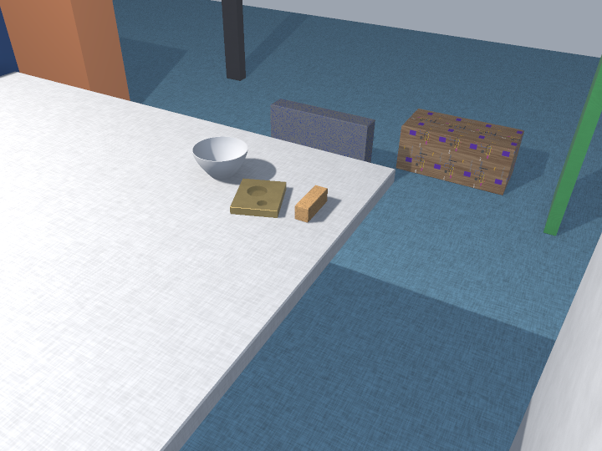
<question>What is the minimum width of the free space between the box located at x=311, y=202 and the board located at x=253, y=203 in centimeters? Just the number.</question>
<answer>3</answer>
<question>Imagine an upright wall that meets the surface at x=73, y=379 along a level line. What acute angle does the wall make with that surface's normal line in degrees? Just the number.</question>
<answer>0</answer>
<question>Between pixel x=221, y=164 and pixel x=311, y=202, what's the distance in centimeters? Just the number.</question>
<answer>17</answer>
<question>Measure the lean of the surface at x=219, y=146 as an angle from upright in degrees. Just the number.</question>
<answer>25</answer>
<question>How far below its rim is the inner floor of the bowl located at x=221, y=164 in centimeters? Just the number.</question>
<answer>5</answer>
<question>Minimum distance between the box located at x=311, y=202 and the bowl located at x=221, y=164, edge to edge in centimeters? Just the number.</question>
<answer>13</answer>
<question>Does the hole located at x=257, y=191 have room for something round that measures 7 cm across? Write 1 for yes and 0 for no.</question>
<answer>0</answer>
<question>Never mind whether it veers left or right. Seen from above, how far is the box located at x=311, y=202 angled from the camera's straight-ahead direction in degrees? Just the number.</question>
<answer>27</answer>
